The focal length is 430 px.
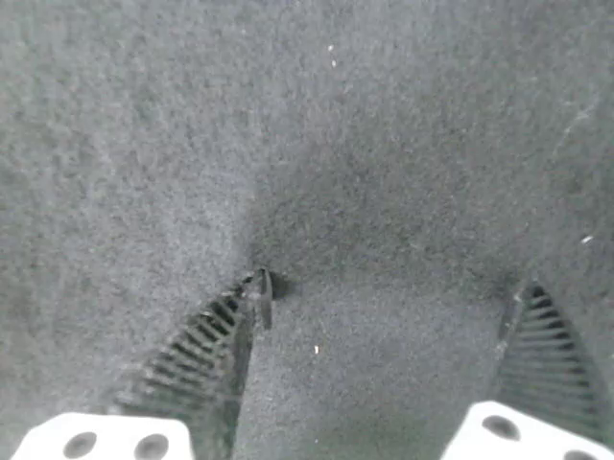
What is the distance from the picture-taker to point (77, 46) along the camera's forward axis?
97 mm

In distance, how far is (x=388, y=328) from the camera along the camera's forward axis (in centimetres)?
12.8

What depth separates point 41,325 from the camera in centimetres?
12.4

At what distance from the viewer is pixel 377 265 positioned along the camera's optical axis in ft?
0.392

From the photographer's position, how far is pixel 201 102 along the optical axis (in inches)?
4.01

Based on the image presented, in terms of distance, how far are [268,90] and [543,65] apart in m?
0.064

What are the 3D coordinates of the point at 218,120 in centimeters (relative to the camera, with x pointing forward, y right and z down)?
(10.4, -2.0, -2.5)

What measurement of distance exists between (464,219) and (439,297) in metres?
0.024

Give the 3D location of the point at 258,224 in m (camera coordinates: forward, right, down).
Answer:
(0.114, -0.011, 0.000)

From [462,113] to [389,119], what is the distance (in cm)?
1.8

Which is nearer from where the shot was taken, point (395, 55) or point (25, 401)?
point (395, 55)

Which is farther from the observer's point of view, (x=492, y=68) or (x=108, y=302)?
(x=108, y=302)

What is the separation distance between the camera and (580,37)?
0.099m

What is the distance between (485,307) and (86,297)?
112 millimetres

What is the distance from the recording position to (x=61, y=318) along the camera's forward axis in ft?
0.405

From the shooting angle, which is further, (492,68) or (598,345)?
(598,345)

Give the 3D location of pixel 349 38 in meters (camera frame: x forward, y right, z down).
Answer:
(0.098, 0.011, -0.041)

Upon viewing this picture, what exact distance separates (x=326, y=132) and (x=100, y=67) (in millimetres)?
53

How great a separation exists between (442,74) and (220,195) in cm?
6.1

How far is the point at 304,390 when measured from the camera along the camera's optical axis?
5.34 inches

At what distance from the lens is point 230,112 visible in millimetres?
103
